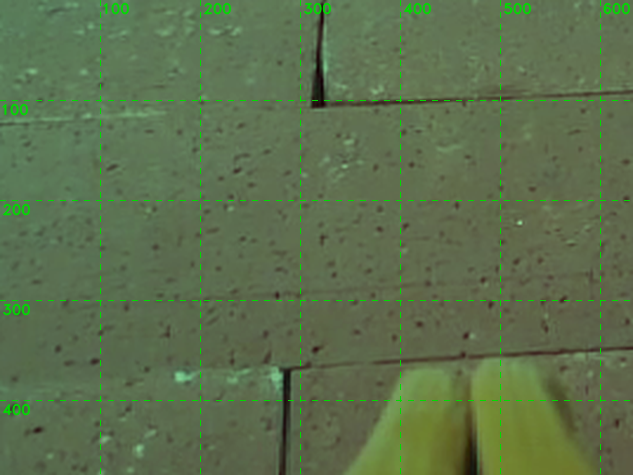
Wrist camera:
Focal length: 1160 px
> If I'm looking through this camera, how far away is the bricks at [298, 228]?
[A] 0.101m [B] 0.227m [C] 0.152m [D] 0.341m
D
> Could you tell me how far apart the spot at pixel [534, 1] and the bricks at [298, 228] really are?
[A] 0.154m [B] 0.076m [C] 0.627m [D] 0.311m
A
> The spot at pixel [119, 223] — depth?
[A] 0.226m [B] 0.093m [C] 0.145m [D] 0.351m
D
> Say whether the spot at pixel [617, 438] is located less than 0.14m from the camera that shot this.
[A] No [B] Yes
A
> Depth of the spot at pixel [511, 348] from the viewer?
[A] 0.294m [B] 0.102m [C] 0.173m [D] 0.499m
A
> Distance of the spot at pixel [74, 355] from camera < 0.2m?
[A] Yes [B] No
B
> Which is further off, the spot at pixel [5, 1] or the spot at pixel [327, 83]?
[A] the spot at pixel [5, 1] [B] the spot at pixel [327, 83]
A
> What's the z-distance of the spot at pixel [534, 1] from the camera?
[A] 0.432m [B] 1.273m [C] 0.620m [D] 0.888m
A
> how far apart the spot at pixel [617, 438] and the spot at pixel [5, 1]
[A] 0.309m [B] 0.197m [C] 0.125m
A
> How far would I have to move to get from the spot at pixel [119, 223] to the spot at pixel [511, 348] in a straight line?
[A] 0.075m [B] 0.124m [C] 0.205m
B
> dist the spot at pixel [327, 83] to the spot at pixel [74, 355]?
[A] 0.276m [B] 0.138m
B
